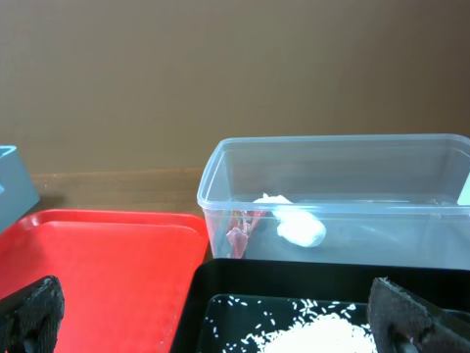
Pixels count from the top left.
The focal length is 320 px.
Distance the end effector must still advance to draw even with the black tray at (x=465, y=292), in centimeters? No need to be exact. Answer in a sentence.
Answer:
The approach-axis offset between the TCP and the black tray at (x=465, y=292) is 14 centimeters.
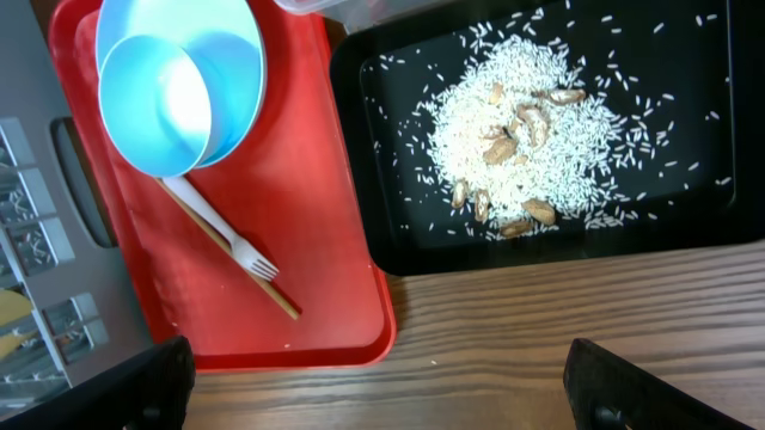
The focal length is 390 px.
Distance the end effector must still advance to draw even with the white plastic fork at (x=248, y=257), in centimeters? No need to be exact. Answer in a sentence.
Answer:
The approach-axis offset between the TCP and the white plastic fork at (x=248, y=257) is 26 centimeters.
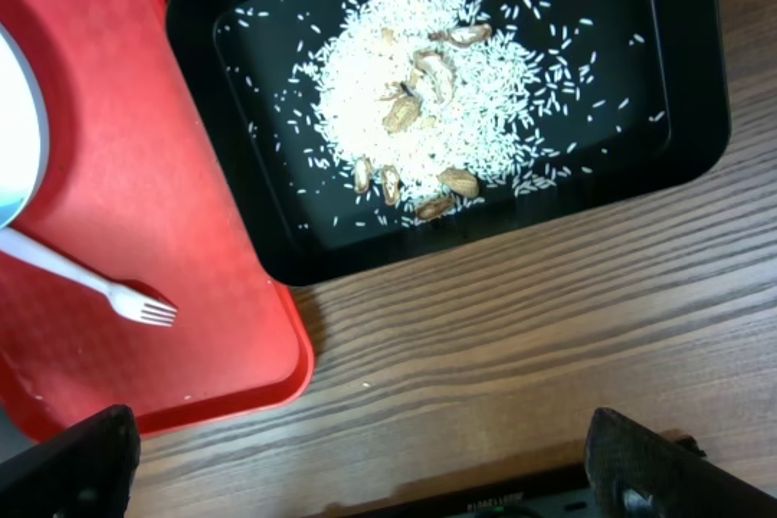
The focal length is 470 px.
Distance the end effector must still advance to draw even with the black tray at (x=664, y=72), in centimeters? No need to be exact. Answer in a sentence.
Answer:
The approach-axis offset between the TCP and the black tray at (x=664, y=72) is 21 centimeters.
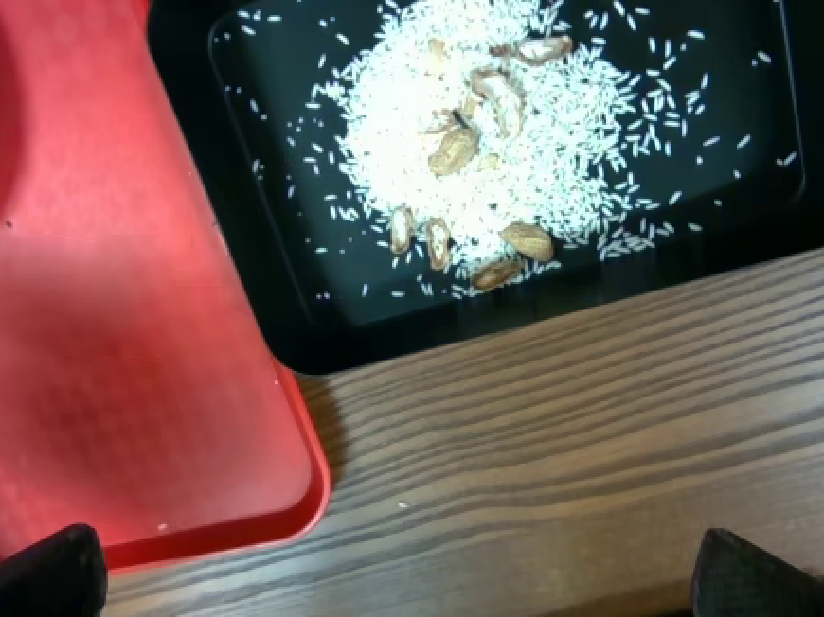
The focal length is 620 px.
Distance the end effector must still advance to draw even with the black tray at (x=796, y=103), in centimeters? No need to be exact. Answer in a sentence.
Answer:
The approach-axis offset between the TCP and the black tray at (x=796, y=103) is 21 centimeters.
